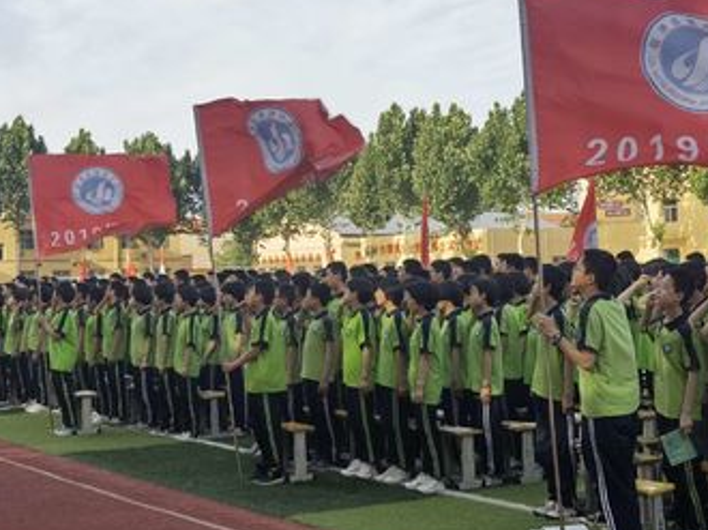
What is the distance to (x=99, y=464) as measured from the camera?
566 inches

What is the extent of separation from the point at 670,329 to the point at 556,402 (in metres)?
2.17

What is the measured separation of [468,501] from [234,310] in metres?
5.14

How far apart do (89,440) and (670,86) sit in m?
10.7

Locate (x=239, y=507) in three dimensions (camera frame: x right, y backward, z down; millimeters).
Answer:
(-1153, -11491, 2410)

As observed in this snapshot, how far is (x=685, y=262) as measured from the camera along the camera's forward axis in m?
10.4

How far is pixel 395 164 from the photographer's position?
75.3m

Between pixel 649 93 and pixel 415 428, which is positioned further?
pixel 415 428

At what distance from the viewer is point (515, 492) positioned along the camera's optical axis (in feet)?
38.9

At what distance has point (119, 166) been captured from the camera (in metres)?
18.4

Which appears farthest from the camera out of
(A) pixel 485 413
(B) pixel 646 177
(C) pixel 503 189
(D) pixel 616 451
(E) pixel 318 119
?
(C) pixel 503 189

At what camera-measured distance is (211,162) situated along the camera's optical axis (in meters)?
13.4

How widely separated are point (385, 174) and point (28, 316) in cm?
5661

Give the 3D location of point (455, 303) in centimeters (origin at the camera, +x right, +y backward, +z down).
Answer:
(110, -1250, 41)

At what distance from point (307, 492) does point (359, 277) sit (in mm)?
3048

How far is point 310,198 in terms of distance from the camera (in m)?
75.4

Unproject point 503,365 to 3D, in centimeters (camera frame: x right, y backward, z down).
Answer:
(159, -1239, 107)

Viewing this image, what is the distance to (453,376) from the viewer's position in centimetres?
1230

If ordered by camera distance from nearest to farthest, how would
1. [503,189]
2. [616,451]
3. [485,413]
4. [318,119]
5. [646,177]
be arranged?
[616,451] < [485,413] < [318,119] < [646,177] < [503,189]

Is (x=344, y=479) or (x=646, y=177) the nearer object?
(x=344, y=479)

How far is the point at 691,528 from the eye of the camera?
31.2 feet

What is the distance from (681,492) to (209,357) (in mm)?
8081

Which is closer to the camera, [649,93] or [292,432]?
[649,93]
